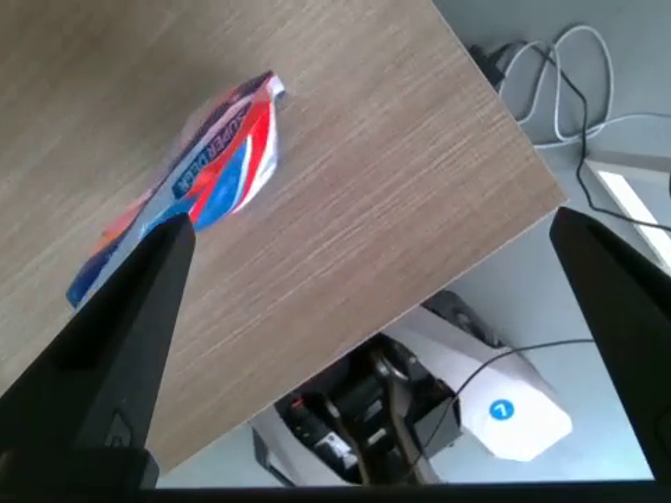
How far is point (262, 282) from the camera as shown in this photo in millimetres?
342

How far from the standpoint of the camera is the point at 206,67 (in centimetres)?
30.6

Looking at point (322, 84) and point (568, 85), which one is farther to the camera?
point (568, 85)

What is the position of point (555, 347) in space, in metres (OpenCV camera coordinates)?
(0.552, 0.240, 1.144)

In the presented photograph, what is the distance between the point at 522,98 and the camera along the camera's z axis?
97.3 centimetres

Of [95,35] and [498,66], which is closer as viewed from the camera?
[95,35]

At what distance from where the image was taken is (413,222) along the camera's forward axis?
322 millimetres

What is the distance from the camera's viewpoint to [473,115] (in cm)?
30.2

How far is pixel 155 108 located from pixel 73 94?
0.061 metres

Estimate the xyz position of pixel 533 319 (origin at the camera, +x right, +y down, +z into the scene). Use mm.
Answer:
(487, 166, 1122)

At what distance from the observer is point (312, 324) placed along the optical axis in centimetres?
34.8

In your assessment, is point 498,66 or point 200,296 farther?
point 498,66

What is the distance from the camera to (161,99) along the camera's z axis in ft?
1.027

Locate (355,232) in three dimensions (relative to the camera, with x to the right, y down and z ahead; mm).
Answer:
(15, -14, 327)

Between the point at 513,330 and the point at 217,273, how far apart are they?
0.969m

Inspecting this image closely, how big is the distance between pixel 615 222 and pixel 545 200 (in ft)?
2.819

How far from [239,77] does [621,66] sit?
3.132ft

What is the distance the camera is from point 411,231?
1.063ft

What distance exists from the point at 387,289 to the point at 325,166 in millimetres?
100

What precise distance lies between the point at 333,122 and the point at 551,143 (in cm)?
84.0

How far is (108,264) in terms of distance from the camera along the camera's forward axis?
0.199m
